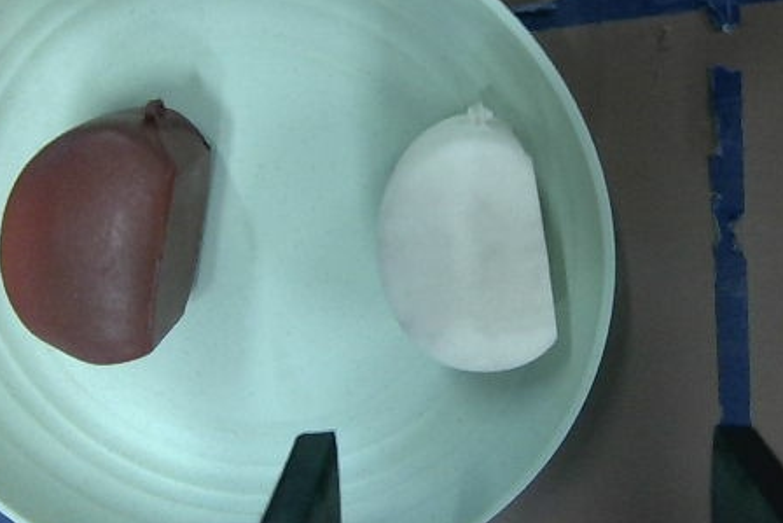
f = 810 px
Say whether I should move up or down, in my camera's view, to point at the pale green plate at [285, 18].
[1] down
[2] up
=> [2]
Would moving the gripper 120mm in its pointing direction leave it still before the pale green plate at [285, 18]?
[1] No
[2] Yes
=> [1]
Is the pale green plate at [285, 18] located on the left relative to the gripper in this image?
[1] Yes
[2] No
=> [1]
